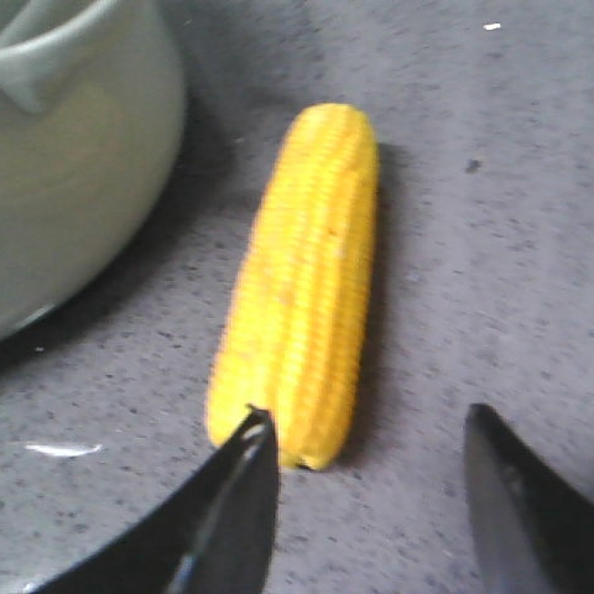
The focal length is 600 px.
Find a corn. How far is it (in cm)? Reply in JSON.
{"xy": [286, 361], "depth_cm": 20.3}
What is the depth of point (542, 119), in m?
0.292
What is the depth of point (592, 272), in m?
0.252
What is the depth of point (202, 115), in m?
0.321
